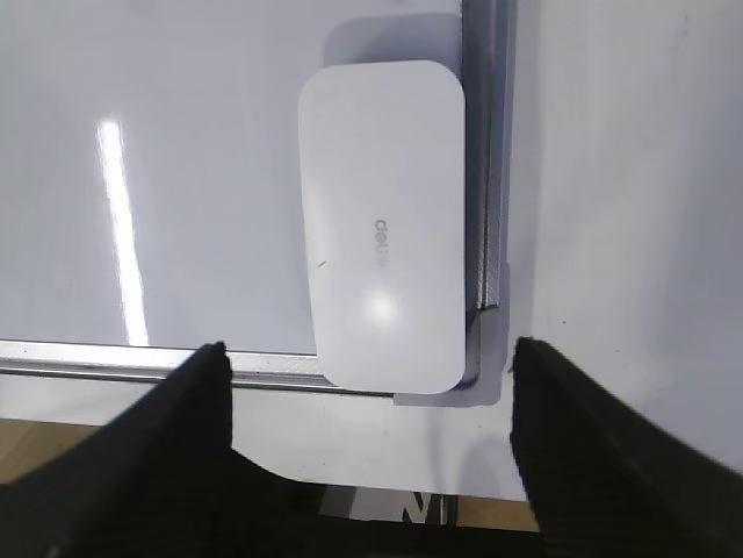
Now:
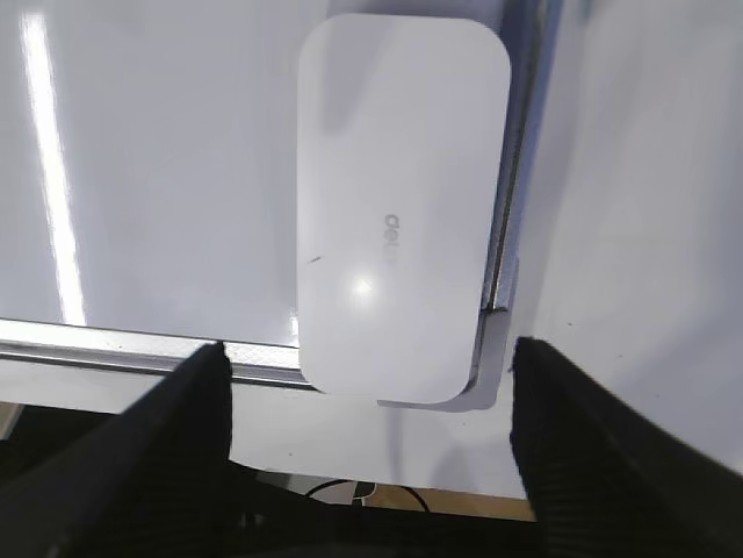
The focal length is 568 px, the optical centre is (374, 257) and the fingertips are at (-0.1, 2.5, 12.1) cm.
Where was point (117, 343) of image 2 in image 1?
[170, 360]
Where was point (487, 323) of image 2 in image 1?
[481, 320]
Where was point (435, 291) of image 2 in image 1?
[424, 284]
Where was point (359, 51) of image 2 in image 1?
[343, 93]
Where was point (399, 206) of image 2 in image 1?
[384, 212]
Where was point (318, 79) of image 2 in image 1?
[313, 117]
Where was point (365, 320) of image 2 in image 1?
[368, 319]
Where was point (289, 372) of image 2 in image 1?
[315, 378]
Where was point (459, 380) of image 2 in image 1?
[455, 367]
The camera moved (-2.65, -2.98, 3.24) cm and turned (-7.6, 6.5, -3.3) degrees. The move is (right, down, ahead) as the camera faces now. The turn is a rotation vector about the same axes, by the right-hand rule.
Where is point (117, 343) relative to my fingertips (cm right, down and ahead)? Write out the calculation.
In image 1: (170, 360)
Lens distortion: small
Corrected for the turn = (170, 360) rotated by (7.6, -6.5, 3.3) degrees = (94, 273)
Disparity in y = 273 - 343 = -70 px
Pixels from centre = 273 - 257 = 16 px
Depth = (focal length * move down - pixels from centre * move ahead) / disparity = (568 * (-2.98) - 16 * 3.24) / (-70) = (-1692.64 - 51.84) / (-70) = -1744.48 / (-70) = 24.9 cm
Right of the camera: about -11.1 cm
Down from the camera: about 3.7 cm
From the fingertips = (right, down, depth) - fingertips = (-11.1, 3.7, 24.9) - (-0.1, 2.5, 12.1) = (-11.0, 1.2, 12.8) cm
Between the fingers? no
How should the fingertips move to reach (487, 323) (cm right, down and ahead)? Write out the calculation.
In image 1: (481, 320)
Lens distortion: small
Corrected for the turn = (481, 320) rotated by (7.6, -6.5, 3.3) degrees = (413, 248)
Disparity in y = 248 - 323 = -75 px
Pixels from centre = 248 - 257 = -9 px
Depth = (focal length * move down - pixels from centre * move ahead) / disparity = (568 * (-2.98) - (-9) * 3.24) / (-75) = (-1692.64 - (-29.16)) / (-75) = -1663.48 / (-75) = 22.2 cm
Right of the camera = (x - centre x) * depth / focal length = (487 - 374) * 22.2 / 568 = 4.4 cm
Down from the camera = (y - centre y) * depth / focal length = (323 - 257) * 22.2 / 568 = 2.6 cm
From the fingertips = (right, down, depth) - fingertips = (4.4, 2.6, 22.2) - (-0.1, 2.5, 12.1) = (4.5, 0.1, 10.1) cm
Between the fingers? no
